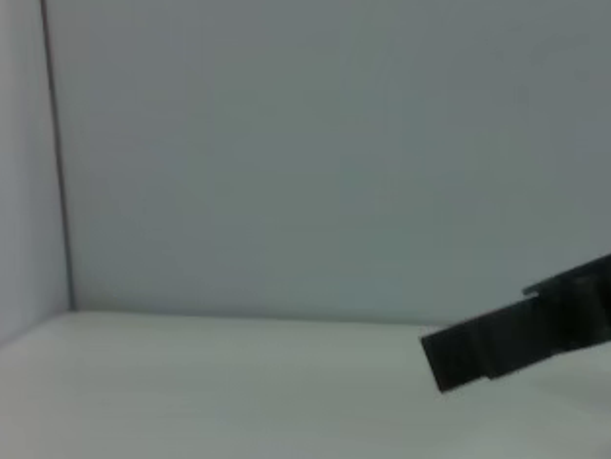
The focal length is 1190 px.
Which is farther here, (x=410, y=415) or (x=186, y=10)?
(x=186, y=10)

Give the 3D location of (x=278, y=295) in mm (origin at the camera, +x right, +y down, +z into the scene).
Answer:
(-18, 43, 766)

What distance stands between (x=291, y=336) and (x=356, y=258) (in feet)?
0.217

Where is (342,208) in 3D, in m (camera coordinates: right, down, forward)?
(0.023, -0.013, 0.747)

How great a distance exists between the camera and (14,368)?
0.676 meters

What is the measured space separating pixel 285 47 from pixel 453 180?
0.130 meters

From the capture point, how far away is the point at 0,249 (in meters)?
0.707

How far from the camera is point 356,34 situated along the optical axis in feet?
2.369

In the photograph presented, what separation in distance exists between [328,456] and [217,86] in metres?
0.284

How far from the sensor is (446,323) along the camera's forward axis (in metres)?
0.750

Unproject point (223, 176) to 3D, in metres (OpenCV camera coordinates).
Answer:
(-0.052, -0.033, 0.756)

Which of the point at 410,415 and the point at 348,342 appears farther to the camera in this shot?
the point at 348,342

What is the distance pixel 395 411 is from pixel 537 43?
0.802ft

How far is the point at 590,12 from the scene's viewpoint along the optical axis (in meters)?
0.699

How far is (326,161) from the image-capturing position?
742 millimetres

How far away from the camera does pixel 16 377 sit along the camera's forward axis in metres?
0.661

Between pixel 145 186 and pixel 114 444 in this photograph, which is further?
pixel 145 186

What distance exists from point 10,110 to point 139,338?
155mm

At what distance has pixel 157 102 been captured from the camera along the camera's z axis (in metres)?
0.753

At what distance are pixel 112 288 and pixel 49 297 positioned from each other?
0.042 meters

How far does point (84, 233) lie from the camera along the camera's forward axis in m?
0.781
